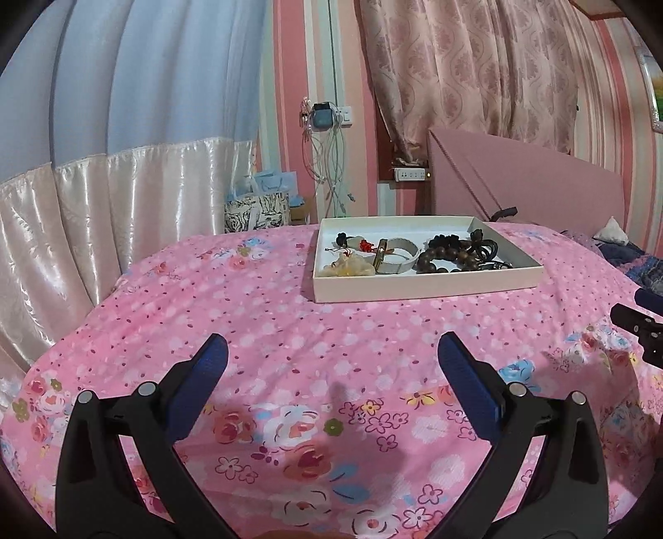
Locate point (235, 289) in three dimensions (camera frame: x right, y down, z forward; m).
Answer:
(-0.125, 0.032, 0.322)

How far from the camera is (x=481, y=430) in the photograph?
0.060 meters

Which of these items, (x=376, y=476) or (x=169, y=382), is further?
(x=376, y=476)

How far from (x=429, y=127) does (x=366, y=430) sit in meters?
1.202

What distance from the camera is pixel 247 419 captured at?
0.507ft

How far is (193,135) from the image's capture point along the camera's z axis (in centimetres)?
51.6

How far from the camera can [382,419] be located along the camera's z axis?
0.154 metres

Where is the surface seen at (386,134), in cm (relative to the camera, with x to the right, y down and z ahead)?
(25.0, -58.6, 102.5)

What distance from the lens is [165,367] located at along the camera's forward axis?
190mm

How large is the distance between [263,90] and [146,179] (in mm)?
808

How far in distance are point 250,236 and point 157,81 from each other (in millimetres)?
423

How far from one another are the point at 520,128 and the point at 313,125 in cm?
110.7

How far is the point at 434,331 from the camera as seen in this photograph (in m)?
0.237

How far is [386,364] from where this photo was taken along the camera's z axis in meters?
0.205

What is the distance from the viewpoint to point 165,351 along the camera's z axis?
8.12 inches

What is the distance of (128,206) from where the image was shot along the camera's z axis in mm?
383

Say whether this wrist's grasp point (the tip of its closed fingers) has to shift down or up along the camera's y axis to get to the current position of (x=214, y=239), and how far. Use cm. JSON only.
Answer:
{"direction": "up", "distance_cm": 9.1}

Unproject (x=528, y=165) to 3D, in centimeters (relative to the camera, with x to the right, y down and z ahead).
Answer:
(103.5, -52.0, 97.0)

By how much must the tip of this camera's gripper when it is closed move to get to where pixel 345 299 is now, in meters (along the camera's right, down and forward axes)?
(0.017, 0.004, 0.164)

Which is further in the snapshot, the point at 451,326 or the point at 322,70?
the point at 322,70

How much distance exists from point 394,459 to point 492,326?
0.589 ft

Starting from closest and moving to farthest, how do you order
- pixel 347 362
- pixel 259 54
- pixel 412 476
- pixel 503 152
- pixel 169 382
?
pixel 169 382 < pixel 412 476 < pixel 347 362 < pixel 259 54 < pixel 503 152

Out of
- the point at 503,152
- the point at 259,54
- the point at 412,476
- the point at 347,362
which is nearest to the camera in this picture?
the point at 412,476

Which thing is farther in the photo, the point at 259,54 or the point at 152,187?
the point at 259,54

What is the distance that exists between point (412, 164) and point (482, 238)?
0.767 metres

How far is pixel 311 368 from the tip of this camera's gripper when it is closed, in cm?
9.3

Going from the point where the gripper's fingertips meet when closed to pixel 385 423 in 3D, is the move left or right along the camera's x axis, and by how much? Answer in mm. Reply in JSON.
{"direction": "right", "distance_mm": 38}
